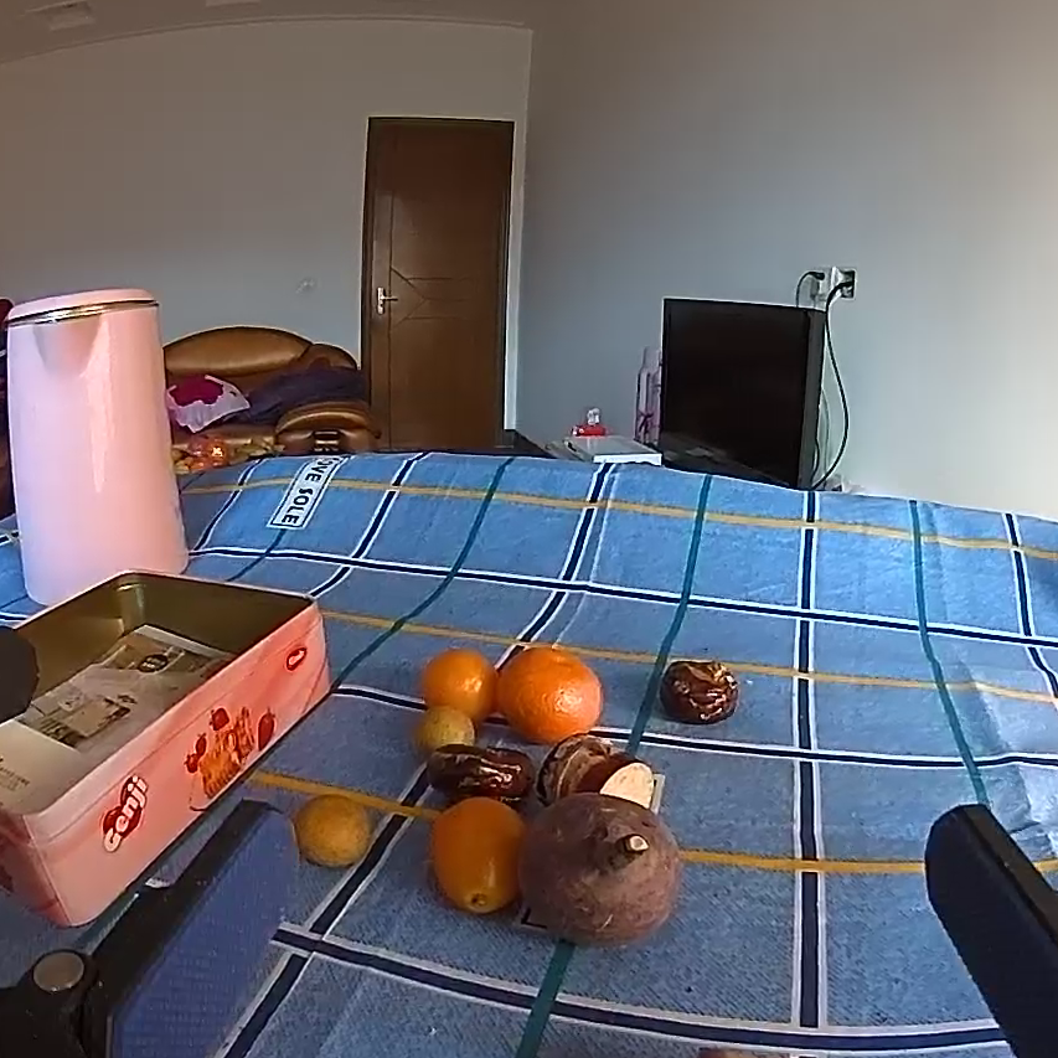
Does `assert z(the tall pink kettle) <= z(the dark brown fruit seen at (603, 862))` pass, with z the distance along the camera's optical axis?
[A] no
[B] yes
A
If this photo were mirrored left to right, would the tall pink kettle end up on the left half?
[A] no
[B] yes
A
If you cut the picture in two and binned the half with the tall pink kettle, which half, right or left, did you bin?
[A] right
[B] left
B
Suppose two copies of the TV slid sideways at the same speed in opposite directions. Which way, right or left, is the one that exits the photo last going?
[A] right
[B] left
B
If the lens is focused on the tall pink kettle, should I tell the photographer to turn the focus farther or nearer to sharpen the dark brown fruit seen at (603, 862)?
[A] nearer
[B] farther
A
